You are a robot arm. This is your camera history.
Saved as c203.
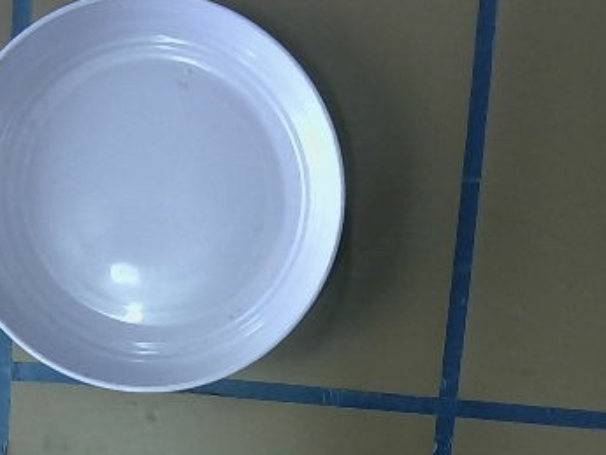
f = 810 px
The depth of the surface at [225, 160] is 42.8 cm.
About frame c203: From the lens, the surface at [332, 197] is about 41.4 cm away.
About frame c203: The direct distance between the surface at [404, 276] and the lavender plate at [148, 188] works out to 14.3 cm.
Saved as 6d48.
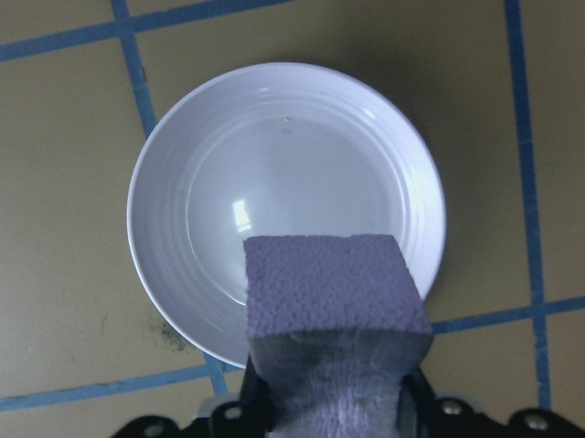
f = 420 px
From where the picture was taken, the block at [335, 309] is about 12.9 cm away.
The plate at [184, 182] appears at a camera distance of 27.3 cm.
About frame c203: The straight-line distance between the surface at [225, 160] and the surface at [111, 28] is 8.7 cm.
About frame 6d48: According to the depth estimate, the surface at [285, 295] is 13.3 cm from the camera.
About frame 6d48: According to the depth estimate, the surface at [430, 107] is 27.6 cm from the camera.
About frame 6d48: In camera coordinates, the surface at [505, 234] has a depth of 29.4 cm.
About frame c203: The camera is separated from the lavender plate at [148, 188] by 42.7 cm.
